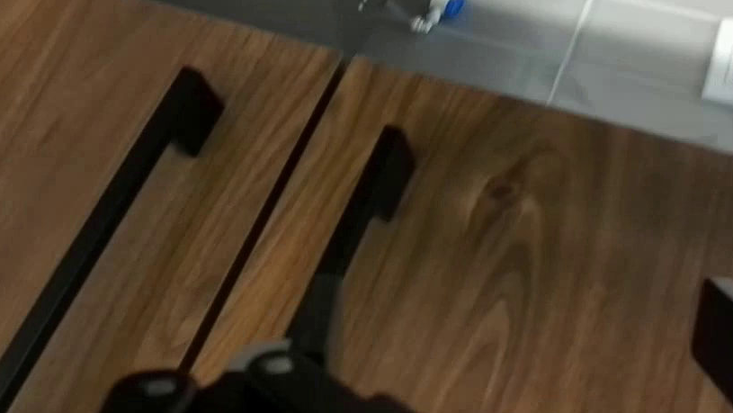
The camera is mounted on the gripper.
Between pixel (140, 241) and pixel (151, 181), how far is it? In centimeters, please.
3.2 centimeters
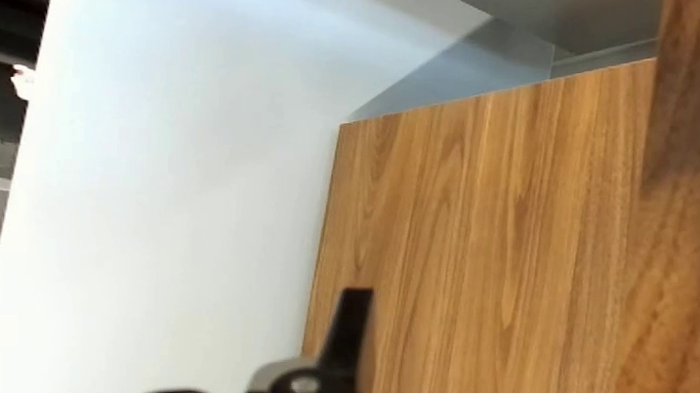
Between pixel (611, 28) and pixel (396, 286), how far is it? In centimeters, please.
40.6 centimeters
